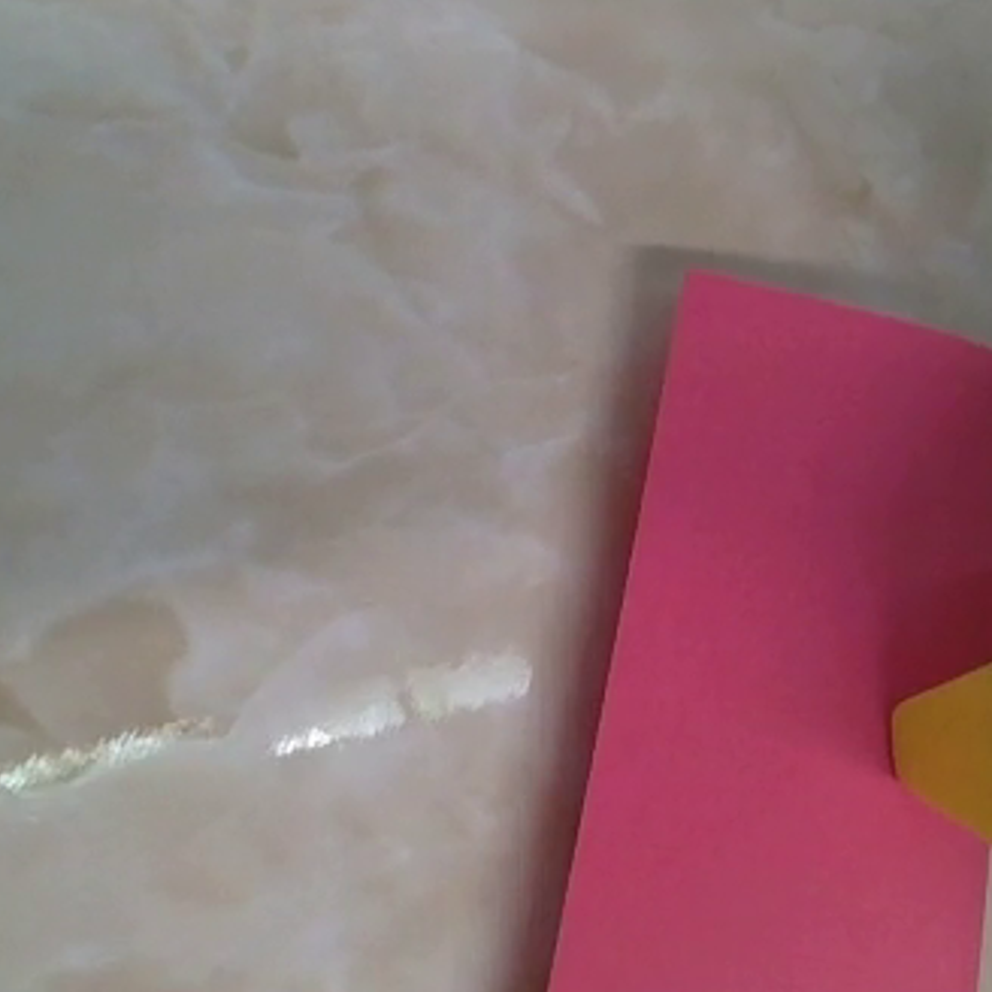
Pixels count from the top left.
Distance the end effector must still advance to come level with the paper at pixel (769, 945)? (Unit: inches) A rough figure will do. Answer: approximately 3in
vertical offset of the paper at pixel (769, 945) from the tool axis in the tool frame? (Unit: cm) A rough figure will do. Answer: down: 11cm
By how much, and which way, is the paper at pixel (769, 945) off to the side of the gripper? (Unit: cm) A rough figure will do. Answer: right: 5cm
